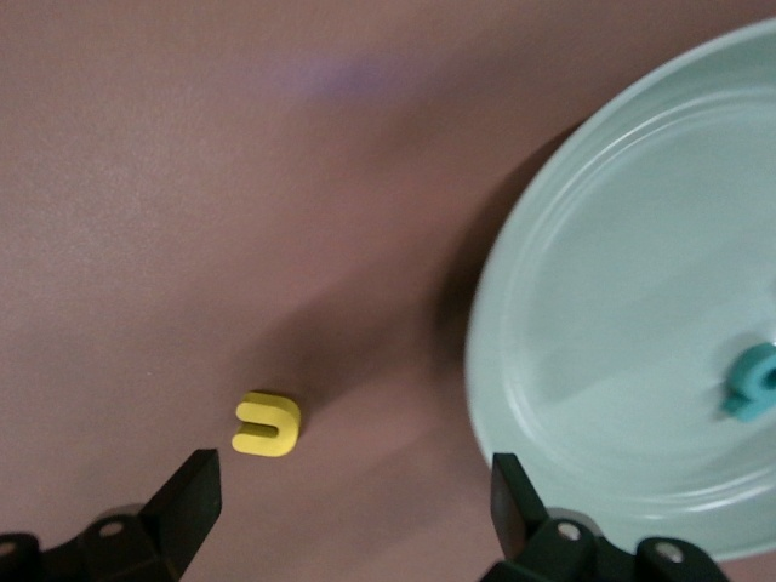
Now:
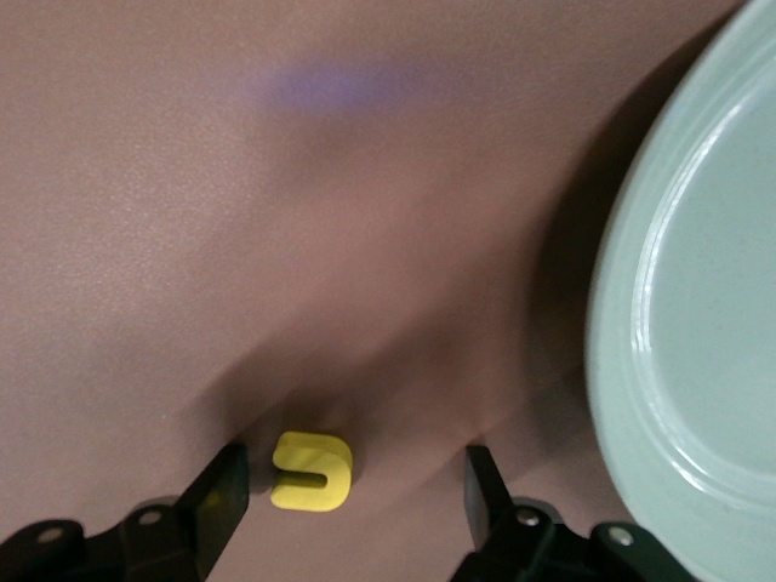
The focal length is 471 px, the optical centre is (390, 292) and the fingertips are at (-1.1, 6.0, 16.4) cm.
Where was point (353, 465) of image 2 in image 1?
[300, 420]
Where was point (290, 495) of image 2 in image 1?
[247, 441]
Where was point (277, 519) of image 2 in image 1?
[235, 460]
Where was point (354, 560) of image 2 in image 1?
[296, 498]
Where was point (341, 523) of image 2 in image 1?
[287, 466]
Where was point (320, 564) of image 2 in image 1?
[268, 500]
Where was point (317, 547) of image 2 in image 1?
[266, 486]
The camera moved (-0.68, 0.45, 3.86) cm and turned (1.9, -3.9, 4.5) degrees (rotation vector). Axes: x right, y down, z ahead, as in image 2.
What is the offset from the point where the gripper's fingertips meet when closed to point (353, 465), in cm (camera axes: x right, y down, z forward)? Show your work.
Same point in image 1: (300, 420)
Lens distortion: small
Corrected for the turn = (300, 420) rotated by (-1.9, 3.9, -4.5) degrees = (343, 441)
Disparity in y = 441 - 465 = -24 px
Pixels from centre = 441 - 292 = 149 px
Depth = (focal length * move down - pixels from centre * move ahead) / disparity = (471 * 0.45 - 149 * 3.86) / (-24) = (211.95 - 575.14) / (-24) = -363.19 / (-24) = 15.1 cm
Right of the camera = (x - centre x) * depth / focal length = (353 - 390) * 15.1 / 471 = -1.2 cm
Down from the camera = (y - centre y) * depth / focal length = (465 - 292) * 15.1 / 471 = 5.5 cm
Offset = (right, down, depth) - fingertips = (-1.2, 5.5, 15.1) - (-1.1, 6.0, 16.4) = (-0.1, -0.5, -1.3) cm
Between the fingers? yes
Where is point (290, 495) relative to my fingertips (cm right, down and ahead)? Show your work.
Same point in image 1: (247, 441)
Lens distortion: small
Corrected for the turn = (247, 441) rotated by (-1.9, 3.9, -4.5) degrees = (292, 465)
Disparity in y = 465 - 495 = -30 px
Pixels from centre = 465 - 292 = 173 px
Depth = (focal length * move down - pixels from centre * move ahead) / disparity = (471 * 0.45 - 173 * 3.86) / (-30) = (211.95 - 667.78) / (-30) = -455.83 / (-30) = 15.2 cm
Right of the camera = (x - centre x) * depth / focal length = (290 - 390) * 15.2 / 471 = -3.2 cm
Down from the camera = (y - centre y) * depth / focal length = (495 - 292) * 15.2 / 471 = 6.6 cm
Offset = (right, down, depth) - fingertips = (-3.2, 6.6, 15.2) - (-1.1, 6.0, 16.4) = (-2.1, 0.6, -1.2) cm
Between the fingers? maybe
